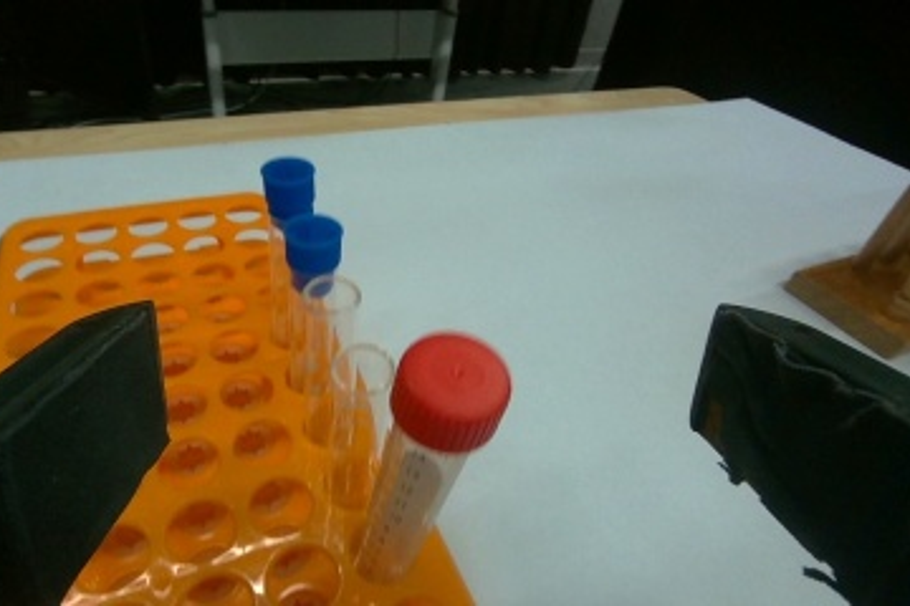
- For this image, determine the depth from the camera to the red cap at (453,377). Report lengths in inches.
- The camera is 3.8 in from the red cap at (453,377).
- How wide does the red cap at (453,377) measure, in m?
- Something like 0.021 m.
